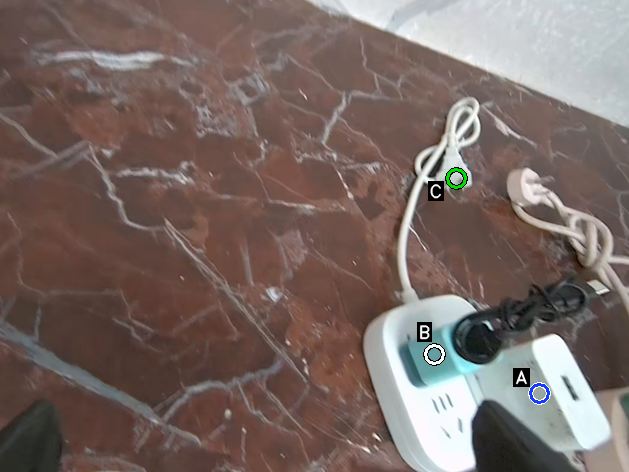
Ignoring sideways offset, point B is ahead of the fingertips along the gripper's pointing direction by 114 mm.
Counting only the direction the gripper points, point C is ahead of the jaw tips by 303 mm.
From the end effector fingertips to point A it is 215 mm.
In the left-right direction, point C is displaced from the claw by 188 mm right.
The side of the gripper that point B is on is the right.
